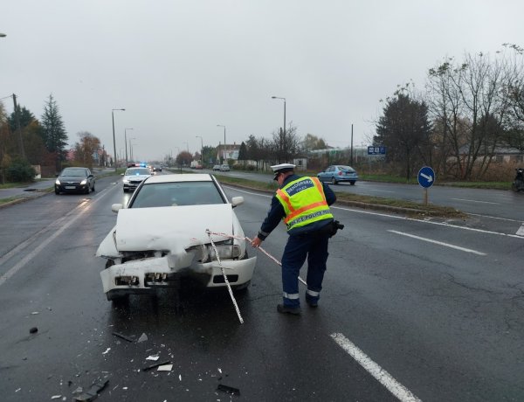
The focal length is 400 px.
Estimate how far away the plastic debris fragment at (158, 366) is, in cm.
332.2
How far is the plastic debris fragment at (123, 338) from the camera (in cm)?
385.4
